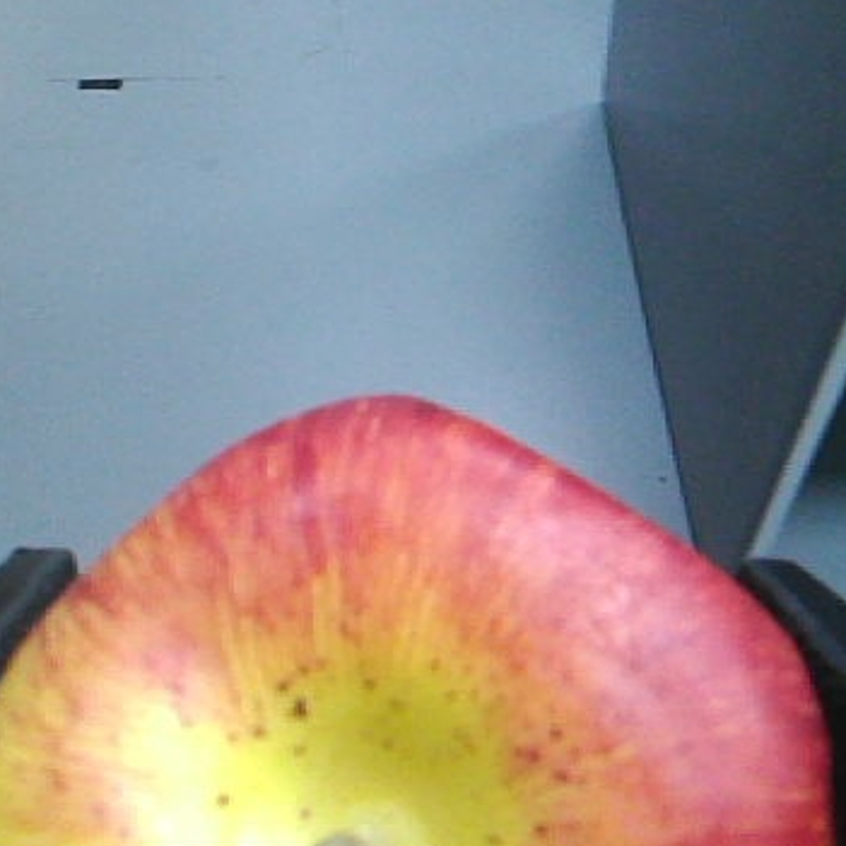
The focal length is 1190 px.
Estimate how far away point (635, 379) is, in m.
1.425
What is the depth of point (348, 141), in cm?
169.1
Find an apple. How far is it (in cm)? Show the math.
Location: (394, 695)
Endpoints: (3, 678), (806, 678)
Size in pixels = 806 - 3 = 803 px
Physical size ~ 6.9 cm
Depth = focal length * physical size / size in pixels = 1190 * 6.9 / 803 = 10.2 cm
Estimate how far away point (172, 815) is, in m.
0.093
